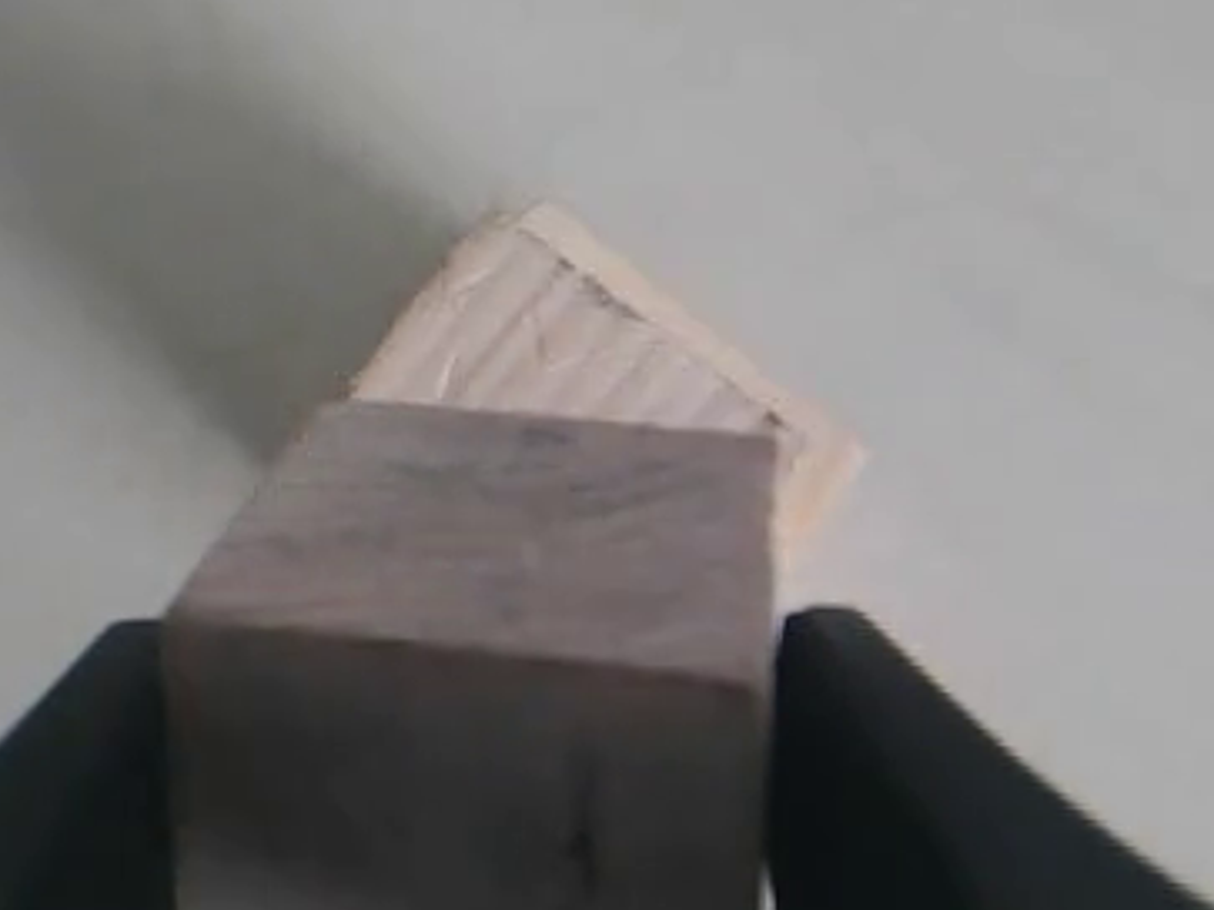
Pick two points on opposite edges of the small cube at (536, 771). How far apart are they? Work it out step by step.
Actual size ≈ 3.7 cm
Endpoints: (168, 771), (764, 771)
Size in the image = 764 − 168 = 596 px
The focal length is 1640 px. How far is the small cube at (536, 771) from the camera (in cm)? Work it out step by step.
Depth = focal length × actual size ÷ size in the image = 1640 × 3.7 ÷ 596 = 10.2 cm
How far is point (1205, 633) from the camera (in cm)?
37.2
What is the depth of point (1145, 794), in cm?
36.6
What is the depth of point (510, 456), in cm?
12.6
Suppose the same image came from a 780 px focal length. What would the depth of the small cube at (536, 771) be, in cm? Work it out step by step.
Depth = focal length × actual size ÷ size in the image = 780 × 3.7 ÷ 596 = 4.8 cm
